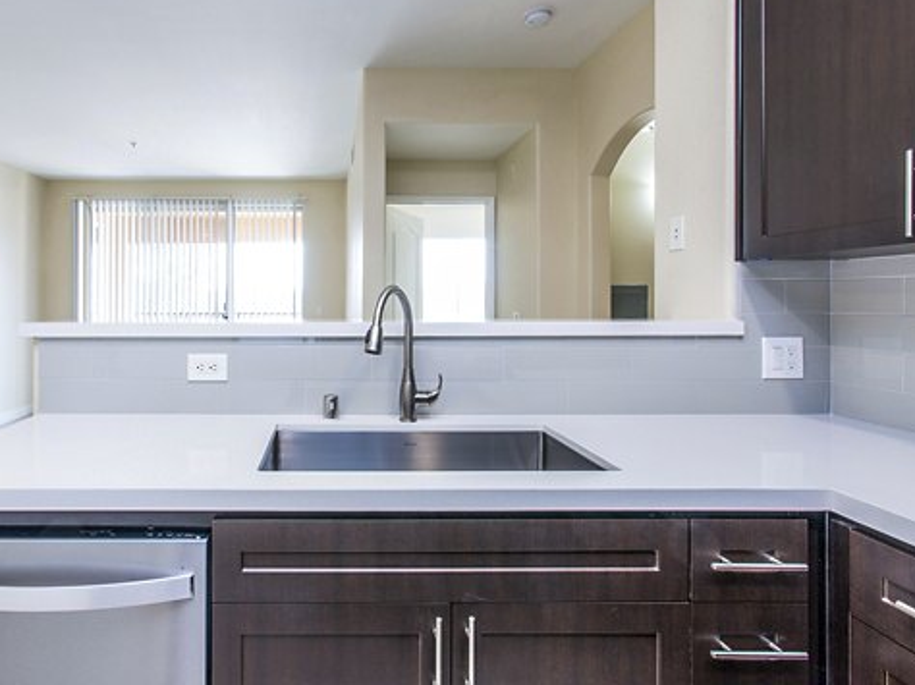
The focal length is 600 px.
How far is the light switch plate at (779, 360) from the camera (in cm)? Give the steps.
Opposite edges: (781, 336), (781, 380)
Actual size: about 11.5 cm
Size in the image = 380 - 336 = 44 px
Distance = focal length * actual size / size in the image = 600 * 11.5 / 44 = 156.8 cm
